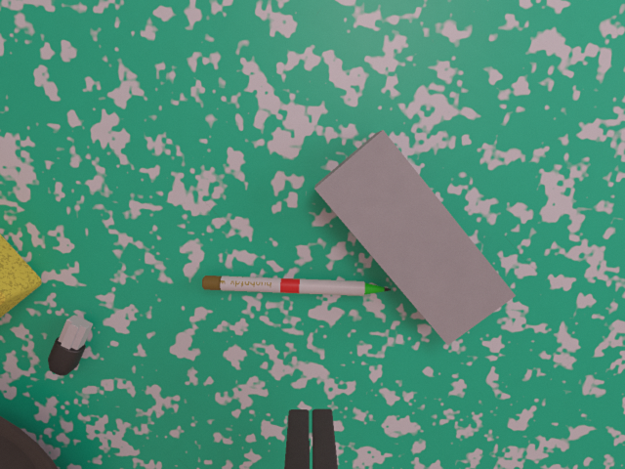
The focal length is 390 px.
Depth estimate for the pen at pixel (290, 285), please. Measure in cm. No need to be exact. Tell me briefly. Somewhere near 21 centimetres.
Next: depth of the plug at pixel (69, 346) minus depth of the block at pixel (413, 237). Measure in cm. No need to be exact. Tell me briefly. I'd say 3 centimetres.
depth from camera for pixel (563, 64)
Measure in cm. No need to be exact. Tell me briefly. About 19 centimetres.
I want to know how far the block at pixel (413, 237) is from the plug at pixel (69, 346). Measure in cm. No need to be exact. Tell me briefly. roughly 20 centimetres
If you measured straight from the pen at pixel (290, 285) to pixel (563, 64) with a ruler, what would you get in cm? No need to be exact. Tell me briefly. I'd say 18 centimetres.
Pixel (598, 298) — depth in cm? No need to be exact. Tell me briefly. 22 centimetres.
